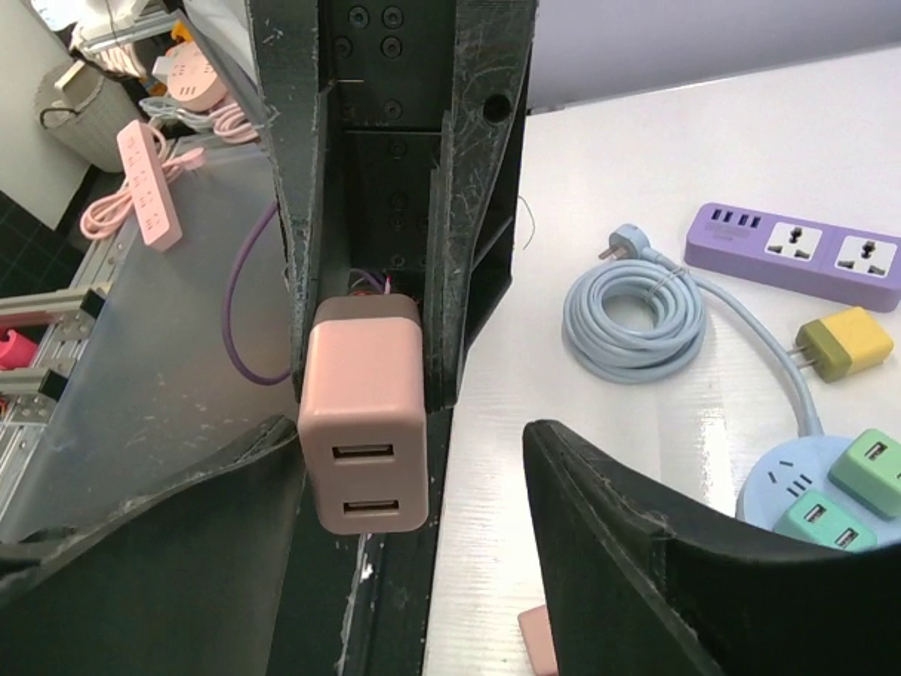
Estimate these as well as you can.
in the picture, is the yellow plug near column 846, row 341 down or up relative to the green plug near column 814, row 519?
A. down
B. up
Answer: B.
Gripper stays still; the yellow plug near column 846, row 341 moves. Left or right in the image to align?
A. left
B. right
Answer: A.
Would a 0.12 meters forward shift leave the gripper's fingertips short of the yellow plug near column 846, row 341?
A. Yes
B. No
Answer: A.
